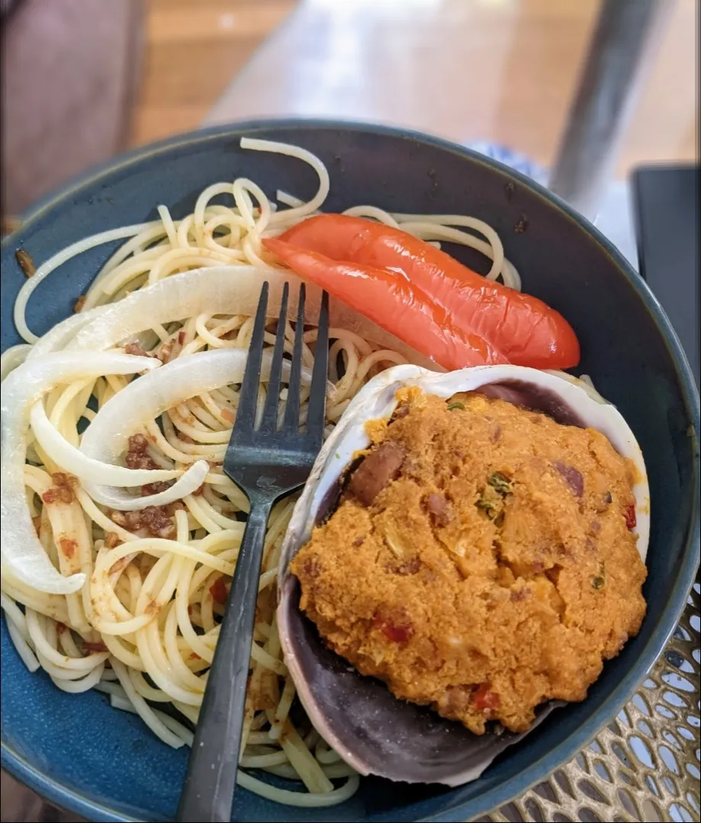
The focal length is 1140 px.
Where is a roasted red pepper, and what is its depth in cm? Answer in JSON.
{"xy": [443, 288], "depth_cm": 29.1}
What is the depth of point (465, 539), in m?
0.25
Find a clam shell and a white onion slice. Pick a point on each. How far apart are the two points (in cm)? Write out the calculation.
Clam shell: pixel (367, 698), depth ≈ 25.2 cm
White onion slice: pixel (226, 300), depth ≈ 30.1 cm
Offset across the image ≈ 9.9 cm
Depth offset = 30.1 - 25.2 = 4.9 cm
Total distance = √(offset across the image² + depth offset²) = √(9.9² + 4.9²) = 11.0 cm
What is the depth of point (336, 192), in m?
0.31
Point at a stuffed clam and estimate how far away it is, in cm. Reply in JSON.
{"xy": [462, 566], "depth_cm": 24.7}
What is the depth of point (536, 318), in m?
0.29
